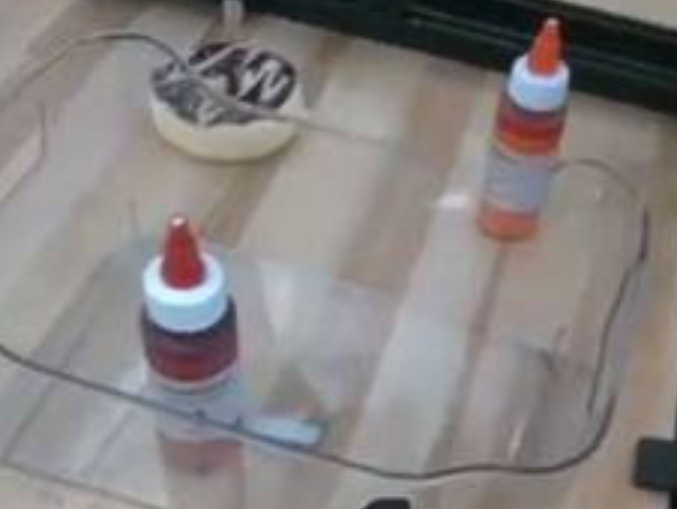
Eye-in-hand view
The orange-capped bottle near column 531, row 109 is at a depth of 470 millimeters.
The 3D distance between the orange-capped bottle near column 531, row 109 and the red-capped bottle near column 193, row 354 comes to 215 millimeters.
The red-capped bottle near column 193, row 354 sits 346 millimeters from the camera.
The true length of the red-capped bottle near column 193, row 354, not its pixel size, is 88 millimeters.
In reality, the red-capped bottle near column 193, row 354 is 33 millimeters wide.
